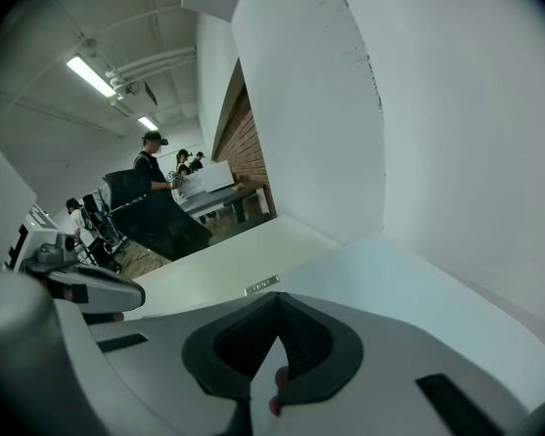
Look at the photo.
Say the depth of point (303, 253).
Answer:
0.263m.
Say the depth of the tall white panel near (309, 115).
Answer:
0.215m.
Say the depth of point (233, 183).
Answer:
1.497m.
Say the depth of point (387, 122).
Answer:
0.114m.
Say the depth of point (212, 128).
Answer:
1.785m.
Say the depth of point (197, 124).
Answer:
4.402m.
